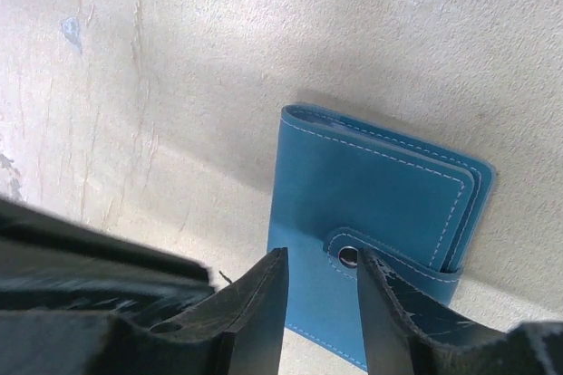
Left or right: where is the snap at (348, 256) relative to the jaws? right
